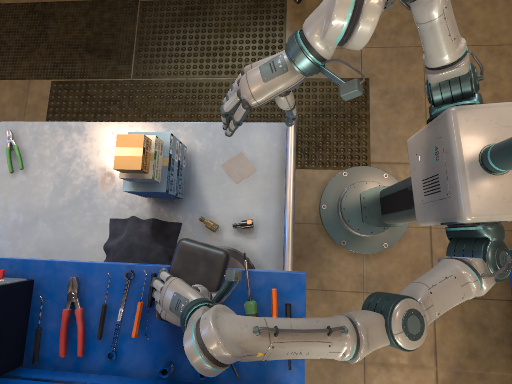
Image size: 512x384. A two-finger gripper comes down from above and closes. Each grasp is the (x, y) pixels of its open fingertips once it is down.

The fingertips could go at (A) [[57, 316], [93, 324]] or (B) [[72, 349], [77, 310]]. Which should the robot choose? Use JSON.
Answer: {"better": "A", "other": "finger_hits_object"}

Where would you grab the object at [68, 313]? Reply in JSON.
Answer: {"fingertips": [[60, 315], [89, 315]]}

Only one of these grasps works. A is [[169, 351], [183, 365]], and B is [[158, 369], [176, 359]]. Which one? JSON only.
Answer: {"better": "B", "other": "slips"}

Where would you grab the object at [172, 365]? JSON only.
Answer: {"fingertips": [[161, 359], [175, 374]]}

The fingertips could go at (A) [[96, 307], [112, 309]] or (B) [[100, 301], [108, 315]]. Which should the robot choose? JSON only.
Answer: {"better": "A", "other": "slips"}

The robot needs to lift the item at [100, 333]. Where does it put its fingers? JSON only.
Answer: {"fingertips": [[94, 319], [110, 321]]}

